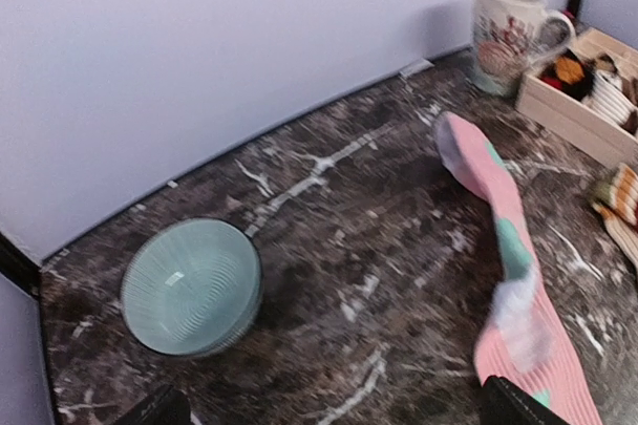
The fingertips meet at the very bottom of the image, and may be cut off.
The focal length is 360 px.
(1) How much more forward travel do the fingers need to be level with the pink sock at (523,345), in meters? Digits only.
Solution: 0.107
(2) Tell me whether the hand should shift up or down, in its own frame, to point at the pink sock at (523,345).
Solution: down
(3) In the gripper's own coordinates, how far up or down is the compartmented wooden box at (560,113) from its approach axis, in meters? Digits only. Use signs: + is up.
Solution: 0.054
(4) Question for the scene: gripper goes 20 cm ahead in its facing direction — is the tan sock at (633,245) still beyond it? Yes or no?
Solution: No.
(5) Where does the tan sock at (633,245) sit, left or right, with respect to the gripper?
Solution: right
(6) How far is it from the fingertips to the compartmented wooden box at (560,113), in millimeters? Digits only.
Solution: 417
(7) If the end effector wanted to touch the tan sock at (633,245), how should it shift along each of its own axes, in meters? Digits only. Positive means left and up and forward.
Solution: -0.294, -0.045, 0.167
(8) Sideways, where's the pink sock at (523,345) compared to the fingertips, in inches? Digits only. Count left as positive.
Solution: -5.6
